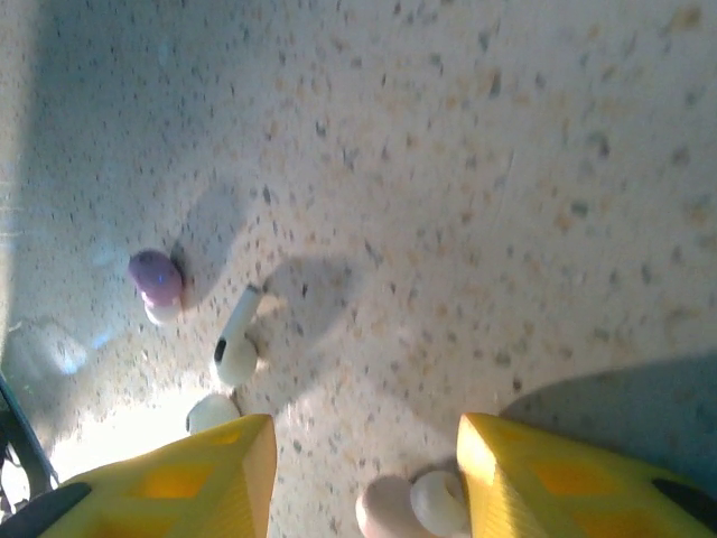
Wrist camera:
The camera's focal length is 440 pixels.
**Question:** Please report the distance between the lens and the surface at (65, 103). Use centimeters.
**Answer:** 21.0 cm

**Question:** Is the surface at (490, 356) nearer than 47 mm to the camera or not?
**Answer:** no

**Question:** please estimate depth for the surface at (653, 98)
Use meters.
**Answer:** 0.066 m

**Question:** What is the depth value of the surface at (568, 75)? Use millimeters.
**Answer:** 73 mm

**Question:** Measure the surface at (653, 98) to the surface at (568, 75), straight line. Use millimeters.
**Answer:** 14 mm

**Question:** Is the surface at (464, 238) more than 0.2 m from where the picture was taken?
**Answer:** no

